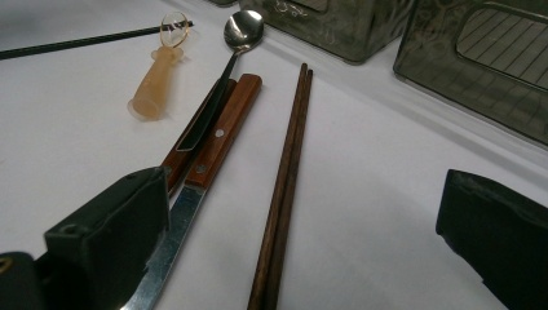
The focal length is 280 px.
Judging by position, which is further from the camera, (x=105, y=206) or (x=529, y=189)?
(x=529, y=189)

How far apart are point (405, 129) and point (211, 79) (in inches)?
5.75

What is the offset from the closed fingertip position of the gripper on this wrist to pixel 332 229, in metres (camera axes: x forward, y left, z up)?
(0.026, -0.020, -0.030)

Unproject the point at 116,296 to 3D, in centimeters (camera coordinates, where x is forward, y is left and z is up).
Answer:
(6.1, 3.4, -3.1)

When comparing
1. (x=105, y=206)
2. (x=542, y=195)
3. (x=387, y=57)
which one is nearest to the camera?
(x=105, y=206)

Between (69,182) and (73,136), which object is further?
(73,136)

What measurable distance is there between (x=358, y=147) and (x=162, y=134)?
4.99 inches

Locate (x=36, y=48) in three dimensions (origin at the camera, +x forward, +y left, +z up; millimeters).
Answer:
(273, 232, 104)

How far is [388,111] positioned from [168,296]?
6.55 inches

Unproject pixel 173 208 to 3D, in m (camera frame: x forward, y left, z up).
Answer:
(0.146, 0.052, -0.028)

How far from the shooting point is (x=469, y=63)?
167 mm

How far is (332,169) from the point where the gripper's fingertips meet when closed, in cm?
5.4

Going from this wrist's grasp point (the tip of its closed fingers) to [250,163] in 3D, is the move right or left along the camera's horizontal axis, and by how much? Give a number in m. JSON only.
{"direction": "left", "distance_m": 0.023}

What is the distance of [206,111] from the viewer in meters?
0.176

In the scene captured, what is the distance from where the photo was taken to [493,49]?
190mm

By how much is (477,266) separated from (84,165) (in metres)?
0.199

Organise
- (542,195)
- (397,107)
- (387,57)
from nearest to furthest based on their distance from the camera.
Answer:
(542,195) < (397,107) < (387,57)

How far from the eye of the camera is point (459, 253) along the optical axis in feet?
0.263

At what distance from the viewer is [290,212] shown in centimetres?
14.3

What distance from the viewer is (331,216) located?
142mm

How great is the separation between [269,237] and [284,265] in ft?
0.049

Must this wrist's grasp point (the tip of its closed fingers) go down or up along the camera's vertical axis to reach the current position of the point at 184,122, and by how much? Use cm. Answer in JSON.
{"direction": "up", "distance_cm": 2.9}

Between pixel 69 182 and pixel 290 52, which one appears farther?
pixel 290 52

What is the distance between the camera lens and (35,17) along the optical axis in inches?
12.53

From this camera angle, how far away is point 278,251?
131 millimetres

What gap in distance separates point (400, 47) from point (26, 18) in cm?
39.7

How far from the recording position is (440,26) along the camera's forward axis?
167mm
